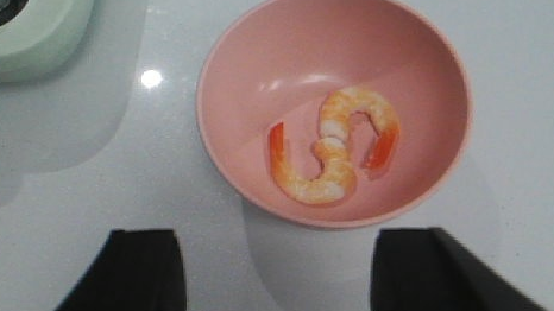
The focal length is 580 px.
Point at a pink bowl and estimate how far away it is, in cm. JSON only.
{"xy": [310, 43], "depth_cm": 32.5}
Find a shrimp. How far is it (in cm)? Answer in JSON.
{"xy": [332, 185], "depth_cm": 29.6}
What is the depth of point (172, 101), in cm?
35.7
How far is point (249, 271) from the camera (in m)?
0.304
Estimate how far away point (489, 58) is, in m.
0.356
